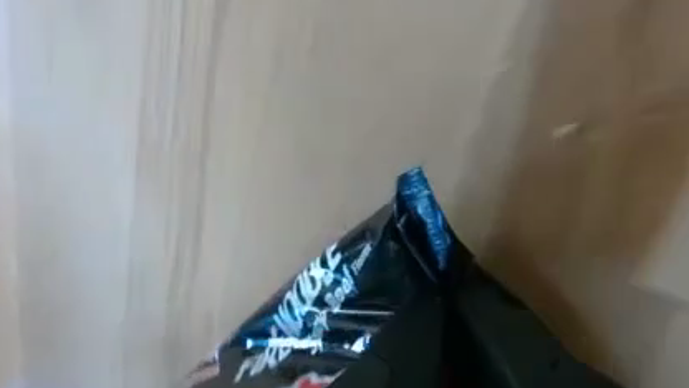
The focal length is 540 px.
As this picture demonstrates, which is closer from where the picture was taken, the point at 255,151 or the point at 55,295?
the point at 255,151

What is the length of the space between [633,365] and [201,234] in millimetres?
114

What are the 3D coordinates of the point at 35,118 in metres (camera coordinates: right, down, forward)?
(-0.088, -0.021, 0.165)

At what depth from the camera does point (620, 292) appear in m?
0.109

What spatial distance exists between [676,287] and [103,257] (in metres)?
0.157

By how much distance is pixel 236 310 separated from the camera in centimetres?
15.6

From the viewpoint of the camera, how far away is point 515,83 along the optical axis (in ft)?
0.347

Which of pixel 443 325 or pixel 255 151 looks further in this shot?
pixel 255 151

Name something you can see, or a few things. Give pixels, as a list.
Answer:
- dark noodle packet (318, 325)

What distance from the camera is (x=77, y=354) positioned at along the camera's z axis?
0.192m

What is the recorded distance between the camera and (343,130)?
4.92 inches

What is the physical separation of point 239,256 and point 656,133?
10.6 cm

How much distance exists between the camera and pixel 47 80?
0.519 ft

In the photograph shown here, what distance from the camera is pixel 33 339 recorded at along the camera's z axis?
0.199m

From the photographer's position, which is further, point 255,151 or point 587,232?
point 255,151

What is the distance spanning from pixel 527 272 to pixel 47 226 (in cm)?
14.6

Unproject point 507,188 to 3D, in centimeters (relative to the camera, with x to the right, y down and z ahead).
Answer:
(3.5, -0.1, 11.3)

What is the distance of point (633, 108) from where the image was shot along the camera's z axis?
98 mm
